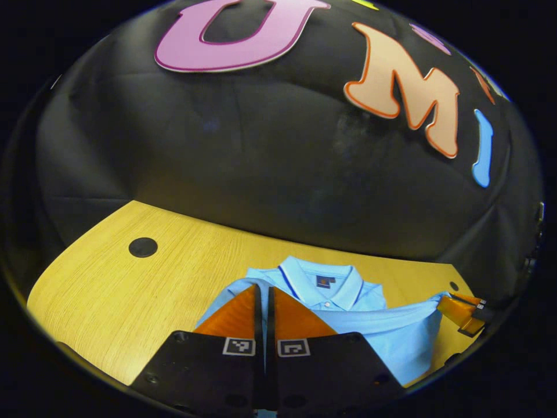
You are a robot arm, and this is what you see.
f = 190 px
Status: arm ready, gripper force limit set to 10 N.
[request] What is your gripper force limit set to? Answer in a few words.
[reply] 10 N
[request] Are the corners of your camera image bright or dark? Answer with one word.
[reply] Dark
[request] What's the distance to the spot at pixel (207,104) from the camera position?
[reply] 24.8 cm
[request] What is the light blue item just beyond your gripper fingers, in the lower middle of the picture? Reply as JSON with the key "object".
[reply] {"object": "polo shirt"}
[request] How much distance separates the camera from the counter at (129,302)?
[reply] 13.9 cm
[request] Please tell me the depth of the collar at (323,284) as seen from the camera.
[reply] 25.6 cm
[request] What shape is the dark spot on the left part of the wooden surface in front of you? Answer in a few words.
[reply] Round, like a disc
